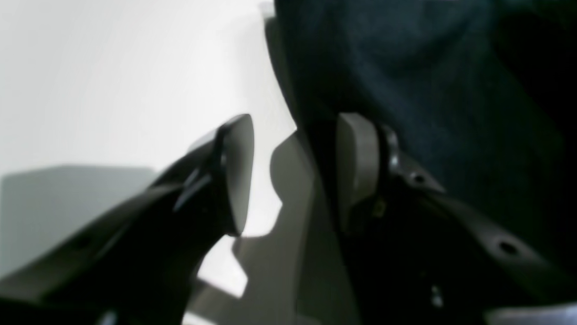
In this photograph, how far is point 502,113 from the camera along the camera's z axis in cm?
14.7

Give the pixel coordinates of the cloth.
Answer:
(433, 78)

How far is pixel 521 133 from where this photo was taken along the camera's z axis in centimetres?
14.6

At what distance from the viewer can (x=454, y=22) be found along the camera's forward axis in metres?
0.150

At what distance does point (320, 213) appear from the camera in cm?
14.1

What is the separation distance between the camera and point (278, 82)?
148mm
